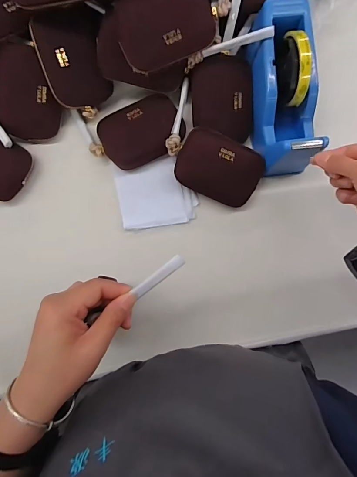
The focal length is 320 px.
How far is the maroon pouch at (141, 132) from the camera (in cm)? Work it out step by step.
Endpoints: (102, 146), (176, 109)
True size ≈ 11.7 cm
Apparent size = √((176 - 102)² + (146 - 109)²) = 83 px
Distance = focal length × true size / apparent size = 320 × 11.7 / 83 = 45.1 cm
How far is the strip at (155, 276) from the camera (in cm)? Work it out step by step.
Endpoints: (134, 295), (182, 258)
True size ≈ 5.6 cm
Apparent size = √((182 - 134)² + (295 - 258)²) = 61 px
Distance = focal length × true size / apparent size = 320 × 5.6 / 61 = 29.4 cm
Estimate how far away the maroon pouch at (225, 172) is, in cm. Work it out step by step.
Endpoints: (180, 149), (255, 188)
True size ≈ 11.8 cm
Apparent size = √((255 - 180)² + (188 - 149)²) = 85 px
Distance = focal length × true size / apparent size = 320 × 11.8 / 85 = 44.4 cm
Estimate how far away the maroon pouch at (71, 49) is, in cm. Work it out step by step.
Endpoints: (62, 7), (81, 107)
True size ≈ 13.4 cm
Apparent size = √((81 - 62)² + (107 - 7)²) = 102 px
Distance = focal length × true size / apparent size = 320 × 13.4 / 102 = 42.0 cm
